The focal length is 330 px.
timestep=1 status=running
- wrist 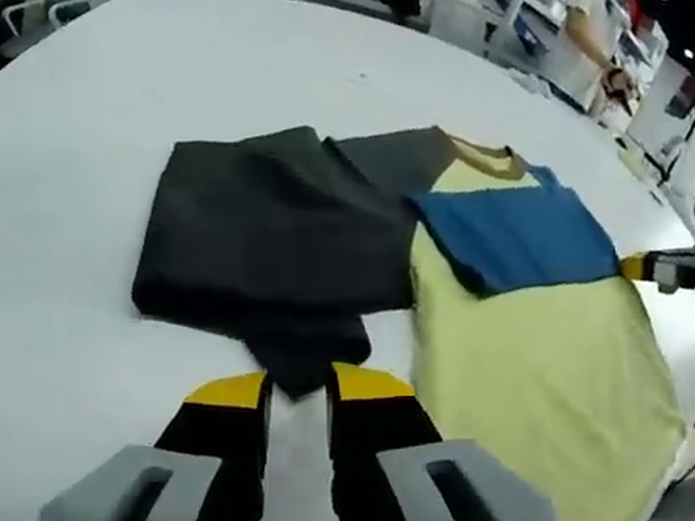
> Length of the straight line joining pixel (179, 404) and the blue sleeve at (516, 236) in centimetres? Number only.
25.1
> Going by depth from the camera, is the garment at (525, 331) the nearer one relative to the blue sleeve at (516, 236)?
yes
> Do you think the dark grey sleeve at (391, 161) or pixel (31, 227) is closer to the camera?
pixel (31, 227)
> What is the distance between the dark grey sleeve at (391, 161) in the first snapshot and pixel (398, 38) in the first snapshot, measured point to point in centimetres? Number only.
60.9
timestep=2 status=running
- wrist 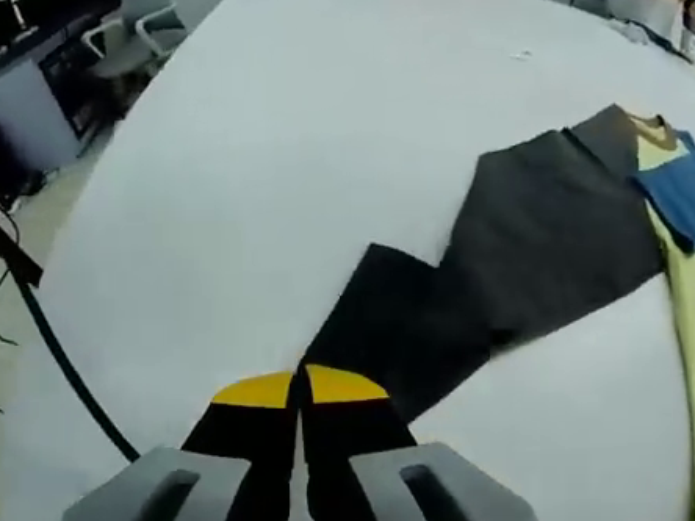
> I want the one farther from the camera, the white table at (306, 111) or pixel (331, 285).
white table at (306, 111)
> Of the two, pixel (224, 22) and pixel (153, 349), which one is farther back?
pixel (224, 22)
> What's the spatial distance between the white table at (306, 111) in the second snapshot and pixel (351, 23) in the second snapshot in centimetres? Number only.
24.4
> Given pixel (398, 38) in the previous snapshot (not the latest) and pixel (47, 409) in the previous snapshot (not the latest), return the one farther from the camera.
pixel (398, 38) in the previous snapshot (not the latest)
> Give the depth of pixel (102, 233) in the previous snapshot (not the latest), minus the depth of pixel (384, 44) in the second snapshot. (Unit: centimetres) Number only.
-18.9
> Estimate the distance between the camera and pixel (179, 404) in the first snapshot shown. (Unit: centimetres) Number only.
10.8
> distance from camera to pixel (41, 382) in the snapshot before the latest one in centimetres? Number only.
8.5
